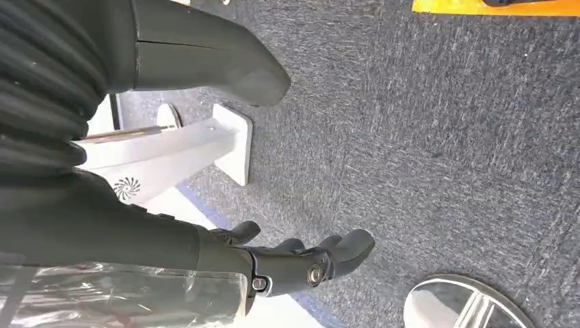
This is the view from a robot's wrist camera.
Q1. Depth to the point at 510,46, please. (in millimetres) A rough figure will do. Answer in a sentence.
A1. In this image, the depth of the point at 510,46 is roughly 570 mm.

Q2. Is the point at 540,20 more in the foreground than the point at 269,31?
A2. Yes

Q3. Of the point at 379,315 and the point at 462,171, which one is farther from the camera? Answer in a sentence.
A3. Looking at the point at 462,171 and the point at 379,315, the one further back is the point at 379,315.

Q4. What's the z-distance of the point at 481,203 from the camera, in millimetres? A rough figure will do. Answer in a sentence.
A4. The range from the camera to the point at 481,203 is 668 mm.

Q5. Give me the depth of the point at 301,101. (in millimetres) A rough figure will do. Answer in a sentence.
A5. The point at 301,101 lies at roughly 982 mm from the camera.

